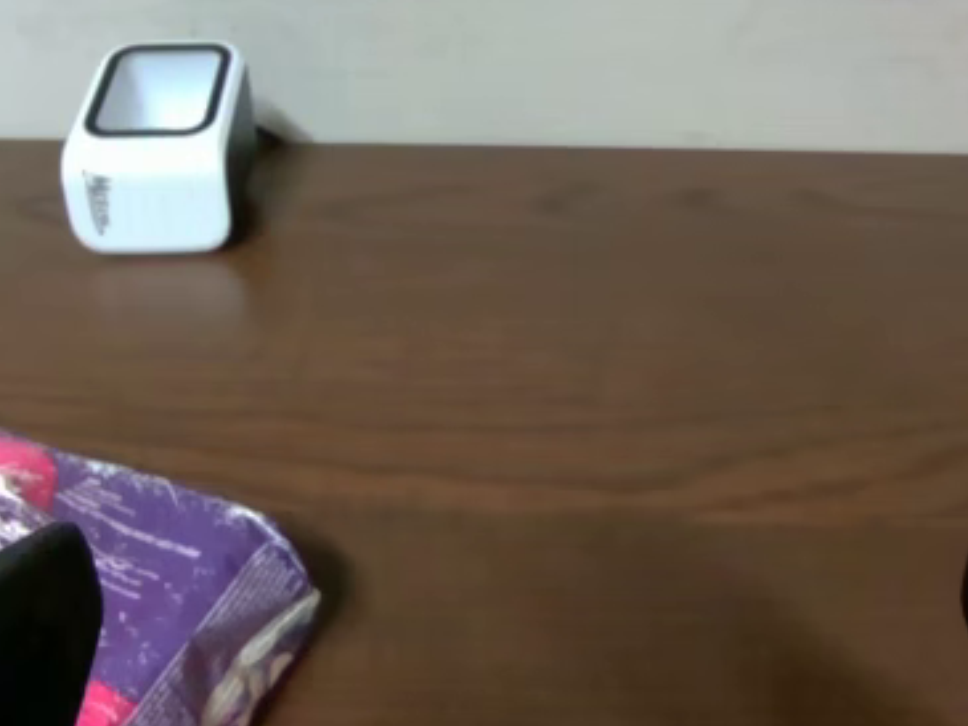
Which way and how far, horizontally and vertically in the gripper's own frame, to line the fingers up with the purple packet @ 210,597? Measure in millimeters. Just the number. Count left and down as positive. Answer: [79, 93]
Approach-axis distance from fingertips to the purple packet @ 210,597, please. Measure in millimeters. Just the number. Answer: 94
